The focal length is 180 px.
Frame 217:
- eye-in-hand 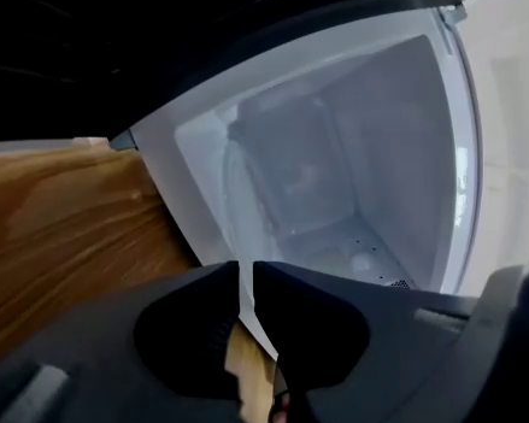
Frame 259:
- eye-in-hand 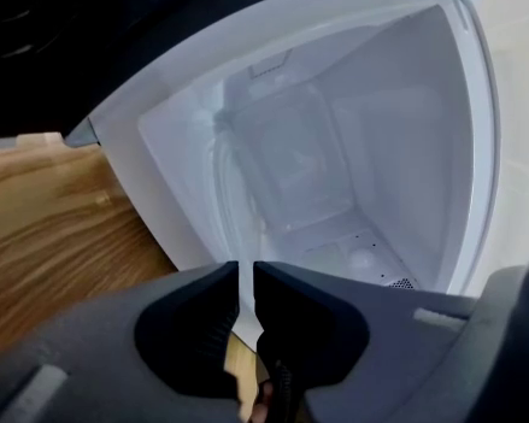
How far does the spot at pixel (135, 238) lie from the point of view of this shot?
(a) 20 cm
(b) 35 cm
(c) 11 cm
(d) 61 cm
c

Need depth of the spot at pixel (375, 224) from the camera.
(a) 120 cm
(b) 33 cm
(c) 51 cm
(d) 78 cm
b

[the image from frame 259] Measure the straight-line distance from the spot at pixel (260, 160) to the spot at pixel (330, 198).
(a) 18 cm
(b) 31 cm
a

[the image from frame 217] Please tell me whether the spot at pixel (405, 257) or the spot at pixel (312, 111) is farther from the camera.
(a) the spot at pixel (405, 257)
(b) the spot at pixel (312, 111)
b

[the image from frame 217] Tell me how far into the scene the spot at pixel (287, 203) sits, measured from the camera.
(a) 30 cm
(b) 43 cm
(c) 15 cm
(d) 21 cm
b

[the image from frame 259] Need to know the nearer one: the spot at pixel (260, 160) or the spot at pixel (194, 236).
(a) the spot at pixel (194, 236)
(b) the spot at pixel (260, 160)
a

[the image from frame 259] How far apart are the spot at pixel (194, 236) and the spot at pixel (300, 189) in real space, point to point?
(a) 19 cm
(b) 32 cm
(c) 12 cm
b

